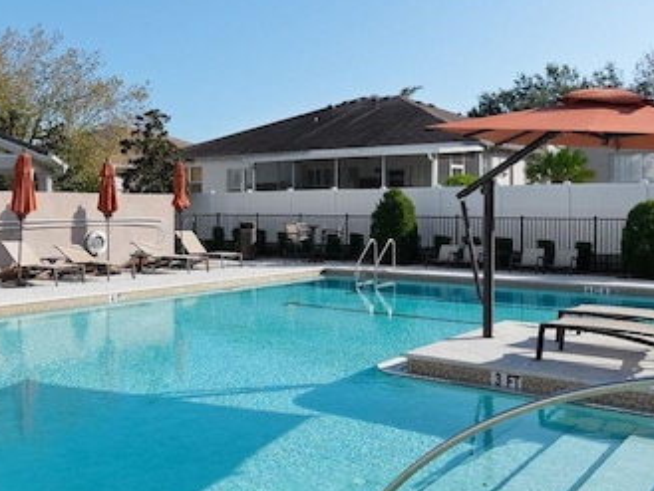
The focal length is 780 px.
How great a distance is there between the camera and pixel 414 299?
15502 millimetres

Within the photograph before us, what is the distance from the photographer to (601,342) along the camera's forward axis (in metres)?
8.78

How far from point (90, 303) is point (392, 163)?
17.9 meters

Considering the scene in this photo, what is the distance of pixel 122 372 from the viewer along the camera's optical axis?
8.98 metres

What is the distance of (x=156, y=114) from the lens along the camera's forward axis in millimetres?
31035

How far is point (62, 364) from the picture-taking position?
9363mm

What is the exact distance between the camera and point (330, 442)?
20.8 ft

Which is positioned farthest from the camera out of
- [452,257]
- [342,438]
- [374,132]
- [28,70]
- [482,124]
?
[28,70]

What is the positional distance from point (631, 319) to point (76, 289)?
10.5 meters

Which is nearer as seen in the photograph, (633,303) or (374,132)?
(633,303)

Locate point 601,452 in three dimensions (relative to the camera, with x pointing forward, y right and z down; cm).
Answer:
(611, 209, 158)

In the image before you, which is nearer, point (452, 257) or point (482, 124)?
point (482, 124)

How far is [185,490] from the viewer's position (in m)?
5.32

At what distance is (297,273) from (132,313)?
18.5 ft

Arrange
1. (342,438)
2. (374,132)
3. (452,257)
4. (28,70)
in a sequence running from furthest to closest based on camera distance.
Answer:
(28,70) > (374,132) > (452,257) > (342,438)

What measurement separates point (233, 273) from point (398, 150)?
10034 millimetres

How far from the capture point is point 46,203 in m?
18.0

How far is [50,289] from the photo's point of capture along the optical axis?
15049 mm

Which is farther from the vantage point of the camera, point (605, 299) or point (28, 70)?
point (28, 70)

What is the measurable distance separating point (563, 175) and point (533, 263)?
358cm

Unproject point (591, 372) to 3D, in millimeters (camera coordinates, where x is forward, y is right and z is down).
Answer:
(7468, 2469, 1188)

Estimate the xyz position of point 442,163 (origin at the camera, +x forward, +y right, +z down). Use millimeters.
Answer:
(28706, 4201, -3002)

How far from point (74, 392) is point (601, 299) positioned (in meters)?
10.8
